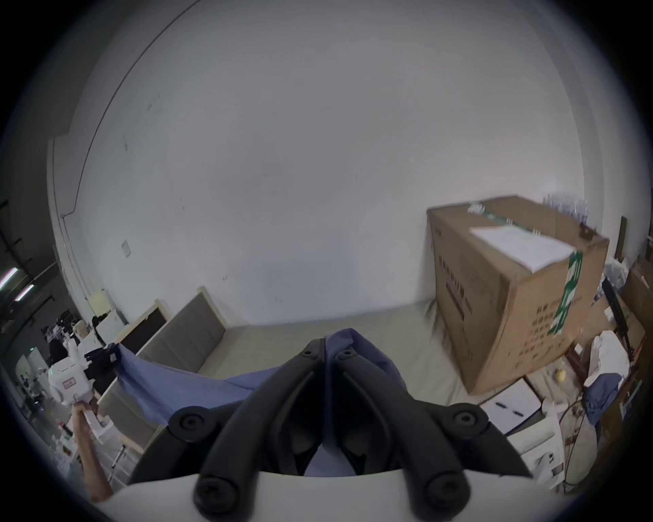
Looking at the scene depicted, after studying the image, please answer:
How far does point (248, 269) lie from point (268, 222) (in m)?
0.343

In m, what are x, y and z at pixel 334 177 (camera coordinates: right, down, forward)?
(0.038, -0.374, 0.817)

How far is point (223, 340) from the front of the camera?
4.010 ft

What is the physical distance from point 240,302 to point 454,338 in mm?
1283

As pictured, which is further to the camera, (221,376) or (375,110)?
(221,376)

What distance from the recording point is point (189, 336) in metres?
1.015

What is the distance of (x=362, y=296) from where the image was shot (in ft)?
3.464

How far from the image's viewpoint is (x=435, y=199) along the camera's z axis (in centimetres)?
77.0

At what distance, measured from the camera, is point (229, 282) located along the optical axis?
3.914ft

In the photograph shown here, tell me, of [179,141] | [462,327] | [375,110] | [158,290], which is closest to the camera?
[462,327]

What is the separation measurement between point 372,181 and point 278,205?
0.461m

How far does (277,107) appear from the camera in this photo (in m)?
0.697

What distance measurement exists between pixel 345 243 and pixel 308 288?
346 millimetres

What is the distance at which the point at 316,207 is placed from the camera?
0.892m

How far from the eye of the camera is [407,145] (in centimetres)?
69.0

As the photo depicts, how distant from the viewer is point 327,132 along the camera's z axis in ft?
2.383

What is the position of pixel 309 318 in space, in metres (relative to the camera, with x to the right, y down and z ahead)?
(-0.104, 0.362, 1.189)

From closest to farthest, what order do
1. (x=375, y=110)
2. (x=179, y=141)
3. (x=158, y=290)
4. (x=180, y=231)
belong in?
1. (x=375, y=110)
2. (x=179, y=141)
3. (x=180, y=231)
4. (x=158, y=290)

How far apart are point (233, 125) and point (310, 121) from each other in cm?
40.6

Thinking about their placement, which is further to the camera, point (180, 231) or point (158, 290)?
point (158, 290)

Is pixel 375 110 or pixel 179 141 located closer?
pixel 375 110

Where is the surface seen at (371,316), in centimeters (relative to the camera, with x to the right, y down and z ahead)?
(24.9, 30.7, 102.5)

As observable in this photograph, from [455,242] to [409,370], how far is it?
517 millimetres
